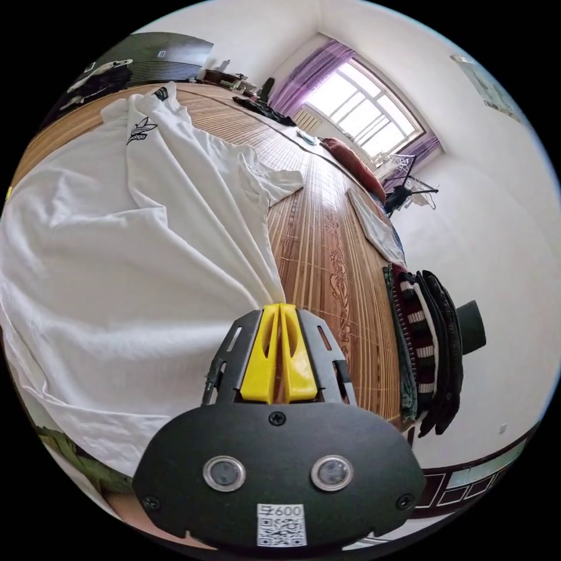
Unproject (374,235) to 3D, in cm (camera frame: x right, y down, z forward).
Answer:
(41.5, -23.1, 63.4)

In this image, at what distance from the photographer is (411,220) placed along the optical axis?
2.788 metres

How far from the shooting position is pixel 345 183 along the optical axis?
762 mm

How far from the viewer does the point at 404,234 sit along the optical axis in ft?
9.443

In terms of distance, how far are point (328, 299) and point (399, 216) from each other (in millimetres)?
4353

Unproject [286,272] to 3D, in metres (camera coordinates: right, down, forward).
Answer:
(0.010, -0.028, 0.277)

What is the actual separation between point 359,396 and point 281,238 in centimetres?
31.8

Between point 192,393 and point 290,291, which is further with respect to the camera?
point 290,291

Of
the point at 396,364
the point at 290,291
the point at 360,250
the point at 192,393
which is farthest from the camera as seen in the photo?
the point at 360,250

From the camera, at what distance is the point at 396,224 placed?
317.2 cm

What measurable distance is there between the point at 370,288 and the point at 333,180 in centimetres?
58.9

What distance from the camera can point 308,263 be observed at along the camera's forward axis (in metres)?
0.313

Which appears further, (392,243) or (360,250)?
(392,243)

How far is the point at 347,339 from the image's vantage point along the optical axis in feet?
0.892

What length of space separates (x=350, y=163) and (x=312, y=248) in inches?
53.69

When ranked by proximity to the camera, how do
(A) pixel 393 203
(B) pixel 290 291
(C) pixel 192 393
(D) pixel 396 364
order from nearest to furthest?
(C) pixel 192 393
(B) pixel 290 291
(D) pixel 396 364
(A) pixel 393 203

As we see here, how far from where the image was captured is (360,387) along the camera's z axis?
23.6 centimetres

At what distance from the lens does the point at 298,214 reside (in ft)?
1.236

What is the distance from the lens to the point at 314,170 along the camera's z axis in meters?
0.626

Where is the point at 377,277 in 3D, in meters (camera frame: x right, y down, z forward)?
(0.311, -0.037, 0.476)

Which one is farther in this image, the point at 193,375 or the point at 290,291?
the point at 290,291

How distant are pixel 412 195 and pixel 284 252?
11.125ft

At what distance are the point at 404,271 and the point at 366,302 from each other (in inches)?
8.88
